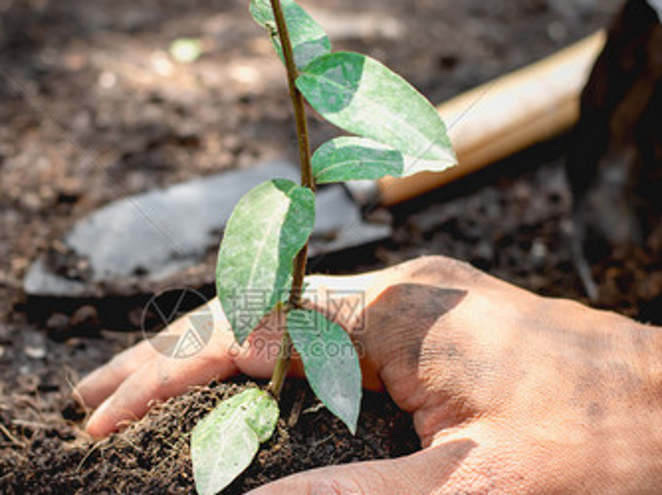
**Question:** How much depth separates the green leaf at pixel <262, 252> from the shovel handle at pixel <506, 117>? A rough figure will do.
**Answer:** 17 centimetres.

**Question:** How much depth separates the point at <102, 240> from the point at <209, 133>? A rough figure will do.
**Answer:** 6 centimetres.

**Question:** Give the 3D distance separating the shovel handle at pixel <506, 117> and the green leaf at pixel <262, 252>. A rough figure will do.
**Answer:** 21 centimetres.

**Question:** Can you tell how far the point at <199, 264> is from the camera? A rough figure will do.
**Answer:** 37 centimetres.

